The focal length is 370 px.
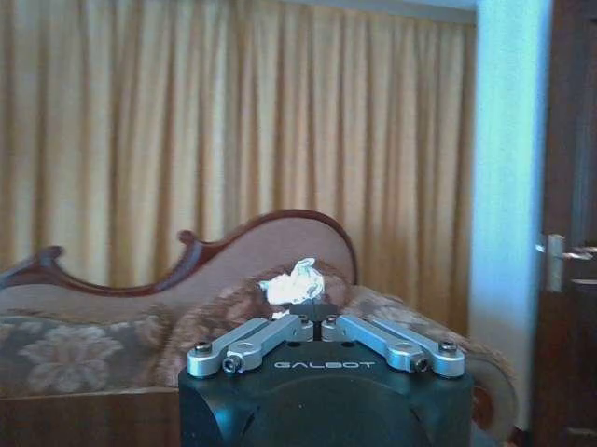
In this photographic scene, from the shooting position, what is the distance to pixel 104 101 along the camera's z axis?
2068 millimetres

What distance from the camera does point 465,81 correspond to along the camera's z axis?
2.459 meters

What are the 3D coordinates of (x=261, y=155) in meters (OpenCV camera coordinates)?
(-0.202, -0.440, 2.250)

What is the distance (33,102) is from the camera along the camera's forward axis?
201.6 cm

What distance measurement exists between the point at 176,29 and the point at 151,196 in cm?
100.2

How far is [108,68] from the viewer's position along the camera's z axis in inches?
81.39

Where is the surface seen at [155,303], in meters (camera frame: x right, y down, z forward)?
(-0.601, 0.333, 1.572)

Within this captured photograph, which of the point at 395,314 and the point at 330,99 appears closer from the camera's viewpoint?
the point at 395,314

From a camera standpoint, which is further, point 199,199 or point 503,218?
point 199,199

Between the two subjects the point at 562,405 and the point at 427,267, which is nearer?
the point at 562,405

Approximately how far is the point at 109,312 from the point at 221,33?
65.92 inches

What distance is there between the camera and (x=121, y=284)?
84.20 inches

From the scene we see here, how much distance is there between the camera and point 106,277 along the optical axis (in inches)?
82.02

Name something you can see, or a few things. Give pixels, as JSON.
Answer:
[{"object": "white crumpled scrap", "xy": [294, 280]}]

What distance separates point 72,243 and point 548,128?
8.123 feet

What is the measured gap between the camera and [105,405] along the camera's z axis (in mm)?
465

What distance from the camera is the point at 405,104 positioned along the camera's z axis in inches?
94.57

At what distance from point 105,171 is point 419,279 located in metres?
2.036
